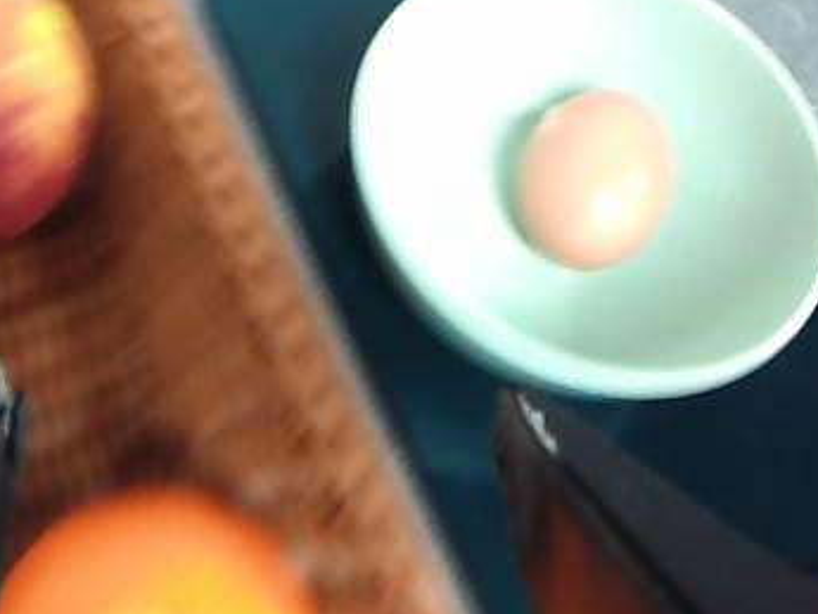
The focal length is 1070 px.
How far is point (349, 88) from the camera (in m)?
0.37
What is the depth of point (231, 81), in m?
0.36
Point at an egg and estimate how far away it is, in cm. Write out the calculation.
Pixel: (598, 162)
Edge pixels: (596, 91), (596, 266)
Apparent size = 266 - 91 = 175 px
Physical size ≈ 5.8 cm
Distance from the camera = focal length * physical size / apparent size = 1070 * 5.8 / 175 = 35.5 cm
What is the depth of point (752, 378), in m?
0.34
